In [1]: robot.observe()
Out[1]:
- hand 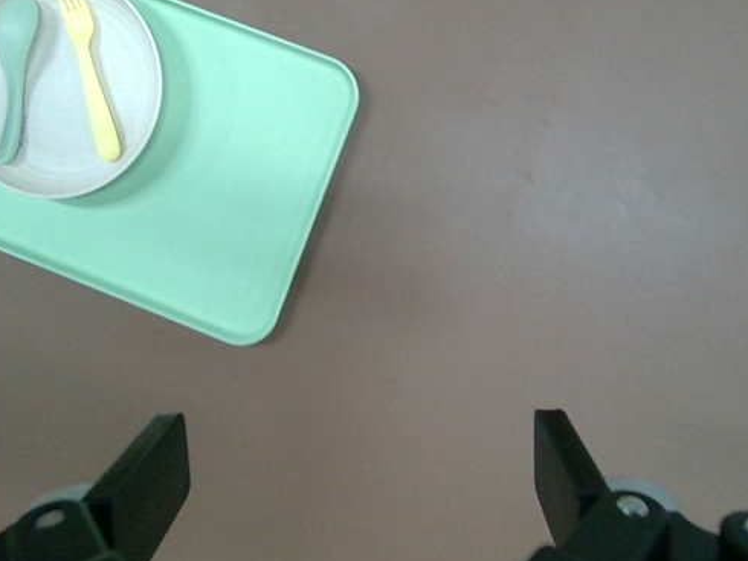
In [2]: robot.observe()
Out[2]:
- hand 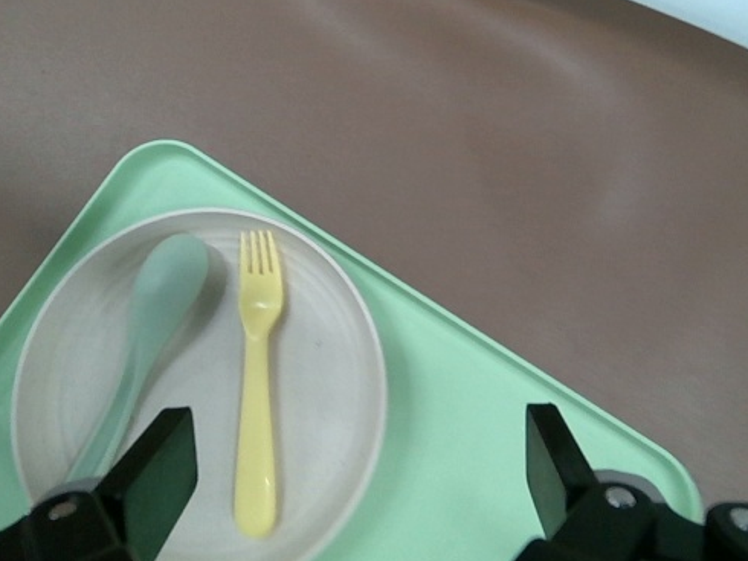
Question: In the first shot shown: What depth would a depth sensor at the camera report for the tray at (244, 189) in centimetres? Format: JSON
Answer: {"value_cm": 52.1}

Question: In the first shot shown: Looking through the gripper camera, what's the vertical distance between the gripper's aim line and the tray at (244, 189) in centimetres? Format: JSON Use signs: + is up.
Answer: {"up_cm": 3.3}

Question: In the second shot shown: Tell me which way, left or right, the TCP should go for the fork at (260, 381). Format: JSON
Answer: {"value": "left"}

